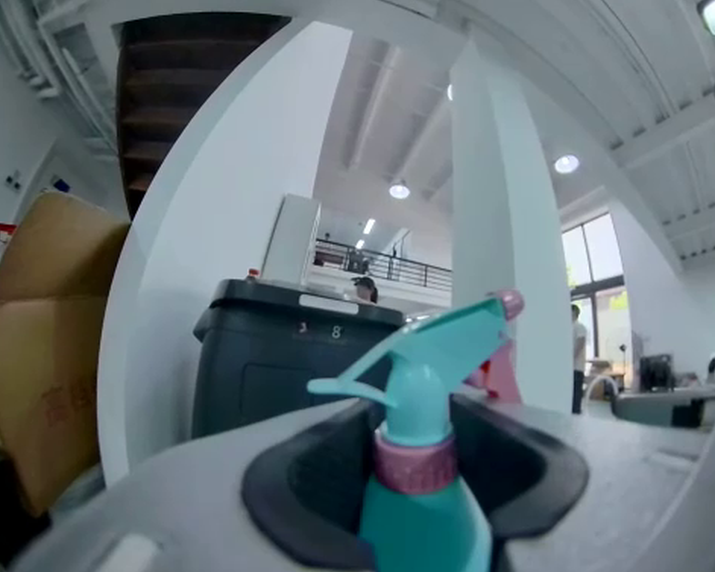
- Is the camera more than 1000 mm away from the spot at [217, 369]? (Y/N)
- N
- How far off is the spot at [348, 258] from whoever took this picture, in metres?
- 5.651 m
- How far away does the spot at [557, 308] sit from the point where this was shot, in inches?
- 15.2 in
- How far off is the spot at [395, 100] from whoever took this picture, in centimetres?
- 402.7 cm
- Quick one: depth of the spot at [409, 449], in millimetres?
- 74 mm
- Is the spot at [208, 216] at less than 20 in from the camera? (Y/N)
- N
